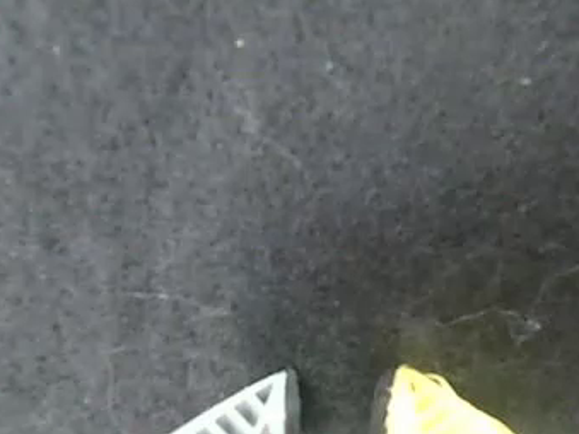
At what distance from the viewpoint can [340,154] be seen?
0.119 m

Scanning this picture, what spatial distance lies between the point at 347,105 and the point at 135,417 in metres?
0.072

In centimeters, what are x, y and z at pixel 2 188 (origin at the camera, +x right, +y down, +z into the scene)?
(-4.6, -0.5, 12.8)

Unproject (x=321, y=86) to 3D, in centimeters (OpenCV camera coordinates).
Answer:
(0.5, -1.9, 11.5)

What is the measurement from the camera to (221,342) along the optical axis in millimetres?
137

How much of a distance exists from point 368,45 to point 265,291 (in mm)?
45

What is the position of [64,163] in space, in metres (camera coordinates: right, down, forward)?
(-0.036, -0.009, 0.125)

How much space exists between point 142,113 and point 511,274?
6.4 centimetres

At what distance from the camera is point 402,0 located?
109 mm

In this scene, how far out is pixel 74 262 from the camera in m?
0.133

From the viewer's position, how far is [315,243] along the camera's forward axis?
0.414 feet

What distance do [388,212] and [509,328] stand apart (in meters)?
0.030

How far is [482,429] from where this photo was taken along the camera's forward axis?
0.099m

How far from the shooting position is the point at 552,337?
12.9 cm

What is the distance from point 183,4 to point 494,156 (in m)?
0.051

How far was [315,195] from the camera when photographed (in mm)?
123

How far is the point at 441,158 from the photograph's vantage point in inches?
4.63

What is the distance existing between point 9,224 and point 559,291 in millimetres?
91
